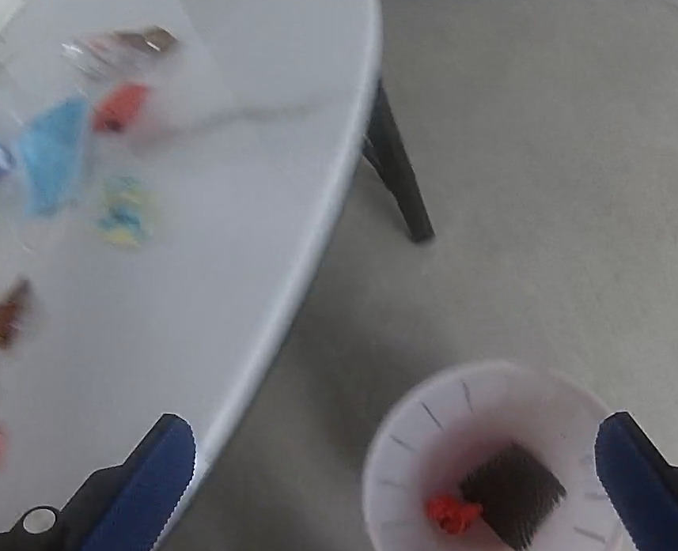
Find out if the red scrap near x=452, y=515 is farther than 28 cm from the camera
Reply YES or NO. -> YES
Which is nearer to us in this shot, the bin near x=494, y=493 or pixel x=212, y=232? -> pixel x=212, y=232
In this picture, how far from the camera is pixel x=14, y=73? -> 58 cm
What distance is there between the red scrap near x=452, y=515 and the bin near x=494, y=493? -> 7 cm
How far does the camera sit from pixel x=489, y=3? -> 147 cm
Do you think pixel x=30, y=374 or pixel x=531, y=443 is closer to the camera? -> pixel x=30, y=374
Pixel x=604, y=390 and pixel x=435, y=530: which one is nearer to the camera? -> pixel x=435, y=530
